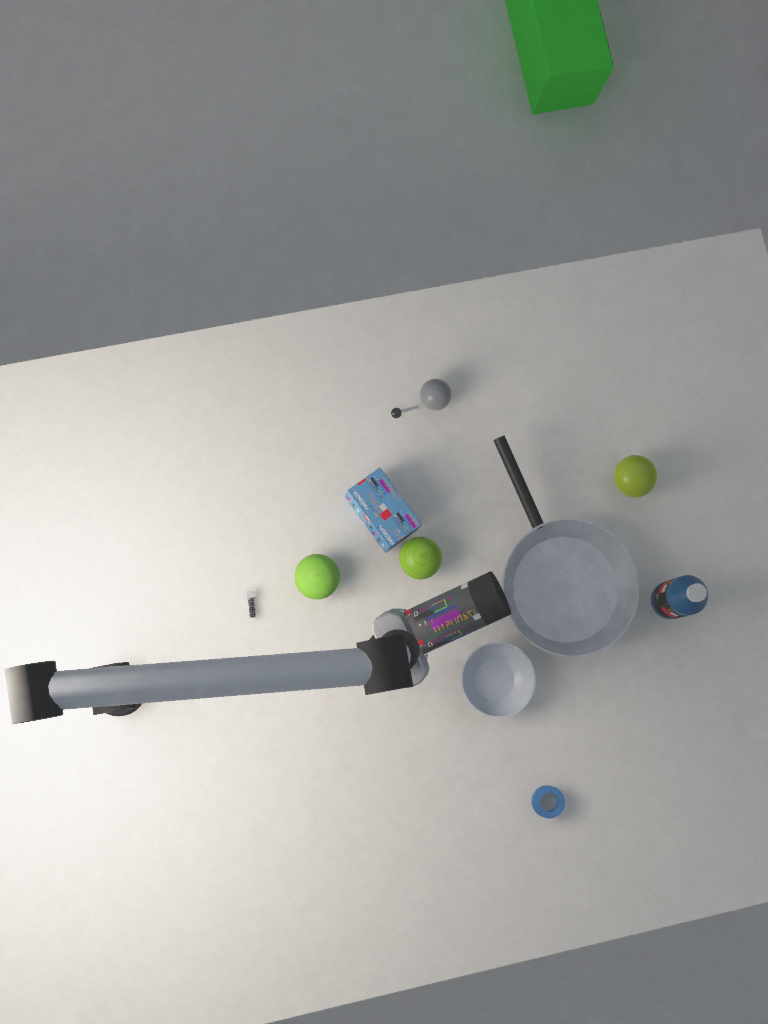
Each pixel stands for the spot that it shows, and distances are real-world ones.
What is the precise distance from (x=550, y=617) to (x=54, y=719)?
863 mm

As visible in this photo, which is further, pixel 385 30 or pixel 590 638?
pixel 385 30

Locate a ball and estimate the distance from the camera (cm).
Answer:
(435, 394), 231.0 cm

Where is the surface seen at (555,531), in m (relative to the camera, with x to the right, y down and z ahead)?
(0.300, 0.034, 2.329)

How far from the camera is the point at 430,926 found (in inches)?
87.83

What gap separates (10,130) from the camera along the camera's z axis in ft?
10.24

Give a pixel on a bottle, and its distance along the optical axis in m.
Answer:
(679, 597), 2.221 m

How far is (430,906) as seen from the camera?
223.6 cm

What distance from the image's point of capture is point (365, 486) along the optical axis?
88.71 inches

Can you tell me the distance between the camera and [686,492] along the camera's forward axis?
7.809 feet

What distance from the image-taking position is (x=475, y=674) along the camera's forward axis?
229.5 cm

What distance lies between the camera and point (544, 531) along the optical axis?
2.32 m

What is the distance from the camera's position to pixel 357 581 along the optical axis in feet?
7.57

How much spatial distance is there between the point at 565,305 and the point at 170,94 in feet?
4.22

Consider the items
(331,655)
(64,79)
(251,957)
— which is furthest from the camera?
(64,79)

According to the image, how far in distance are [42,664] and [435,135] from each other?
192.4 cm

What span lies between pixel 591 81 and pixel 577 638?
1.47m

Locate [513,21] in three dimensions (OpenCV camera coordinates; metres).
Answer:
(0.315, -1.192, 3.235)

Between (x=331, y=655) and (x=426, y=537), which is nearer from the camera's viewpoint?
(x=331, y=655)
